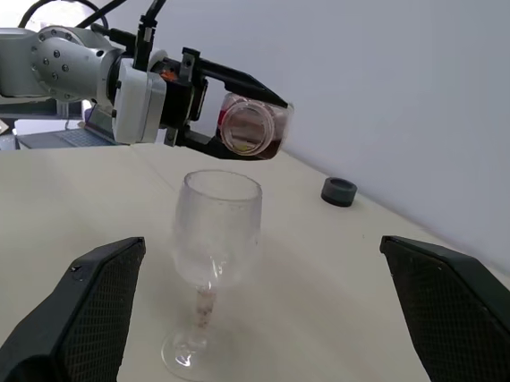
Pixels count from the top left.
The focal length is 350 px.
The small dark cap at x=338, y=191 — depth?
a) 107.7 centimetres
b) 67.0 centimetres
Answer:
b) 67.0 centimetres
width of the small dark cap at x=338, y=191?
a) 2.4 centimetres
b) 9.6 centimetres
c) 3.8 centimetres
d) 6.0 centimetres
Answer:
d) 6.0 centimetres
